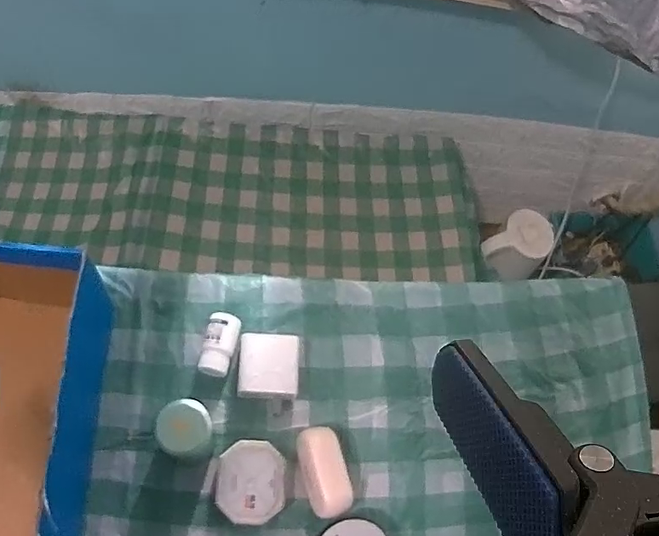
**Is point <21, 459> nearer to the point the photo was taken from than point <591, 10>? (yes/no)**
Yes.

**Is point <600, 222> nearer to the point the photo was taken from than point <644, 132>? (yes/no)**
No.

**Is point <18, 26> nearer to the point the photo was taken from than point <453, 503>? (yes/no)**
No.

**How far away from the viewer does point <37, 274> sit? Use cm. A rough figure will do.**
37

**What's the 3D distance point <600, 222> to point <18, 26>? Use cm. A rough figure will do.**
143

